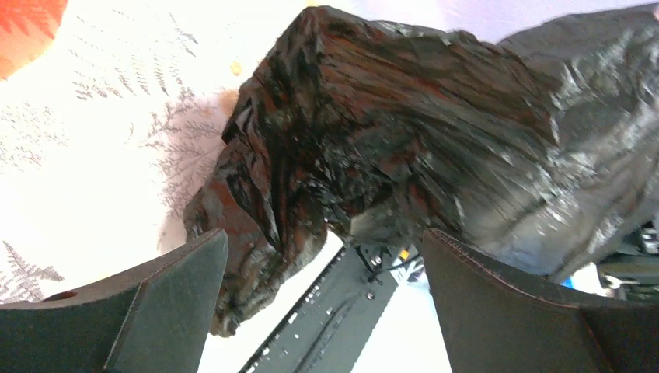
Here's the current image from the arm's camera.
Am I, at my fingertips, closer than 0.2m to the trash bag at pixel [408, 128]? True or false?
True
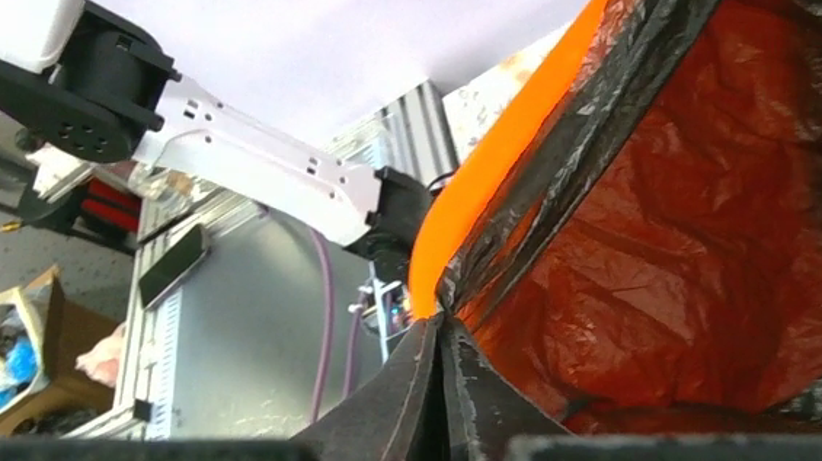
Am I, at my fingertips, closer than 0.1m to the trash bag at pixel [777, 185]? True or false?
False
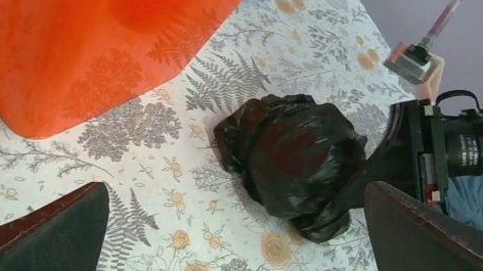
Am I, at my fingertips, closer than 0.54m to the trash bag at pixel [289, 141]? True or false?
True
